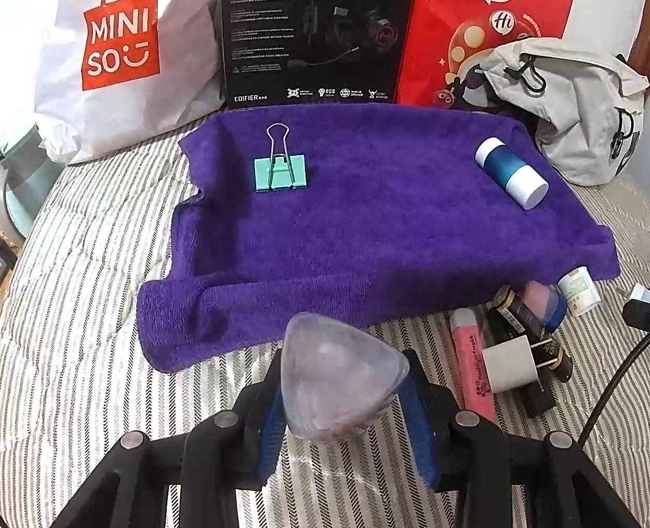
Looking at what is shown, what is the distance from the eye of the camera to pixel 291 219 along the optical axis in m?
0.237

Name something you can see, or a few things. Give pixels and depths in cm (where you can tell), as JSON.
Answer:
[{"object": "red paper bag", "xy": [487, 2]}, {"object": "black headset box", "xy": [317, 18], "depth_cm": 27.5}, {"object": "Miniso bag", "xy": [115, 39]}, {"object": "purple towel", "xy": [377, 238], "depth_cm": 22.9}, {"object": "mint binder clip", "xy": [281, 171], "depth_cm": 25.1}, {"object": "blue-and-white cylinder", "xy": [510, 173], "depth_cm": 25.4}]

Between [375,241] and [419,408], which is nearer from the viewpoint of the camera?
[419,408]

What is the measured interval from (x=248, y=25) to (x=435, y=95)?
0.780ft

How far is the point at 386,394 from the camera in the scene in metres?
0.090

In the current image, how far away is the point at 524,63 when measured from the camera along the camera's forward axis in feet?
0.824

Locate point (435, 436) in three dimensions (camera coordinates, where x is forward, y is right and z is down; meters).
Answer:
(0.066, 0.026, 0.042)

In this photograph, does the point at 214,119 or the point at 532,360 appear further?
the point at 214,119

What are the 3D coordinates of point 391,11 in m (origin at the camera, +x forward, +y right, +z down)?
(0.272, 0.069, -0.285)

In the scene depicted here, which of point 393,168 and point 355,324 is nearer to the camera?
point 355,324

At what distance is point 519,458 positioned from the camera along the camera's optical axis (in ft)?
0.188

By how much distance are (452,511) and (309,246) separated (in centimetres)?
19.0

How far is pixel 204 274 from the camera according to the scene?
0.173 meters

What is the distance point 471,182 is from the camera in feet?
0.915

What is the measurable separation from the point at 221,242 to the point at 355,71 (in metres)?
0.271

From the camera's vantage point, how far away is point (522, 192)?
0.812 feet

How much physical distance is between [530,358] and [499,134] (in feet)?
0.919

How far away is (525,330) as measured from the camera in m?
0.169
